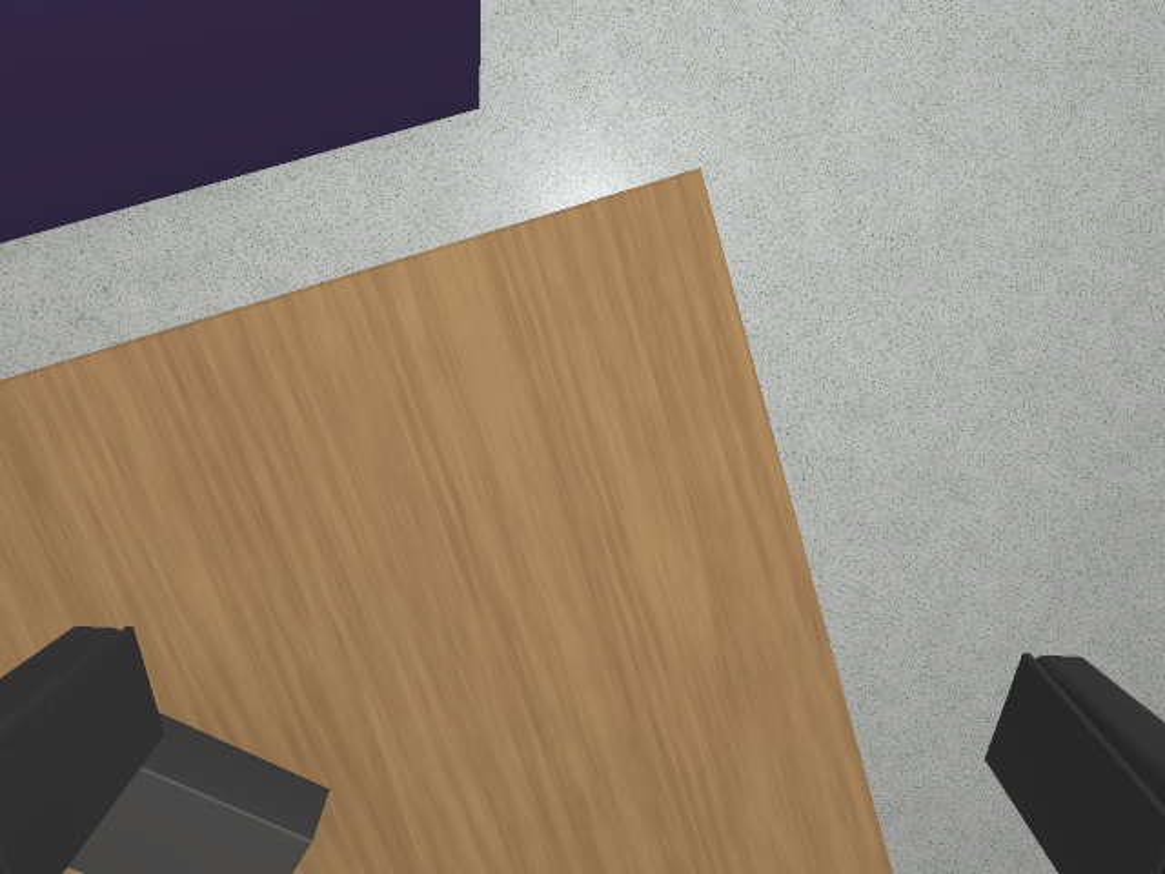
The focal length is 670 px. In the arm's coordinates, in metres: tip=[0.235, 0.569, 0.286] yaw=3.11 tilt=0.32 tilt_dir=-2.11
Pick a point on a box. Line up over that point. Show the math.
Box: at (204, 813)
Where the gripper would land: (504, 450)
Offset right in the image ~ -0.117 m
Offset up in the image ~ -0.141 m
Image right, in the arm's axes = (cos(yaw), sin(yaw)) = (cos(3.11), sin(3.11)) = (-1.000, 0.032)
Image up, in the arm's axes = (-sin(yaw), cos(yaw)) = (-0.032, -1.000)
Move = offset right * image right + offset up * image up = -0.117 * (-1.000, 0.032) + (-0.141) * (-0.032, -1.000) = (0.122, 0.137) m
Goal = tip + move = (0.235, 0.569) + (0.122, 0.137) = (0.357, 0.706) m
Length of the move = sqrt(0.122**2 + 0.137**2) = 0.183 m
Lined up before the move (within 0.02 m)? 0.183 >= 0.02, so no
